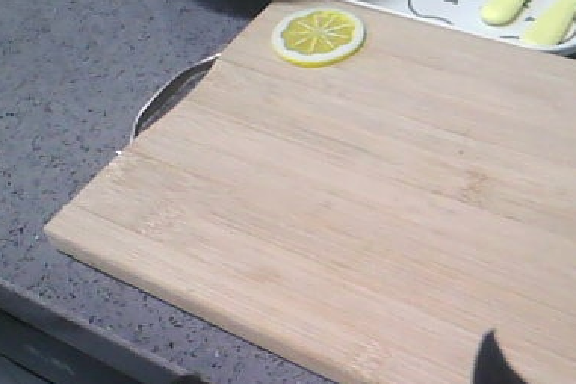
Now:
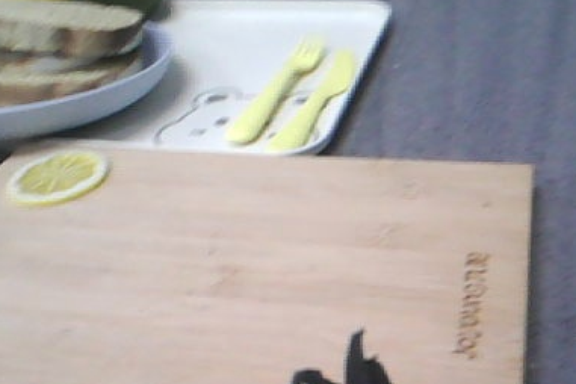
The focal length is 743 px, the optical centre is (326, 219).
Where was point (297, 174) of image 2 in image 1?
[554, 78]
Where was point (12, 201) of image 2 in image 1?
[278, 55]
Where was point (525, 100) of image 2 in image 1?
out of view
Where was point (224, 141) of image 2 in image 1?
[478, 18]
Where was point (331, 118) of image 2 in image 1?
out of view
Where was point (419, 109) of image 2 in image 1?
out of view
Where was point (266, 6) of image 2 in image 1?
out of view
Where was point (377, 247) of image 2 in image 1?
out of view
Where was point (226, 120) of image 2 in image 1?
out of view
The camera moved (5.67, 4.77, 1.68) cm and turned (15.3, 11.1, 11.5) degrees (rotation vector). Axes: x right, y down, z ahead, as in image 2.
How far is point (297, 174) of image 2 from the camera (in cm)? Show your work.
Same point in image 1: (554, 78)
Lens distortion: small
Without the rotation = (554, 78) rotated by (-15.3, -11.1, -11.5) degrees = (390, 253)
Parallax in x = 390 - 297 = 93 px
Pixels from centre = 390 - 326 = 64 px
Depth = (focal length × move right - pixels from centre × move ahead) / parallax = (743 × 5.67 - 64 × 1.68) / 93 = (4212.81 - 107.52) / 93 = 4105.29 / 93 = 44.1 cm
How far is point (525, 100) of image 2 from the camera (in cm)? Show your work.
Same point in image 1: out of view, so can't triangulate
Depth by eye ≈ 52.7 cm
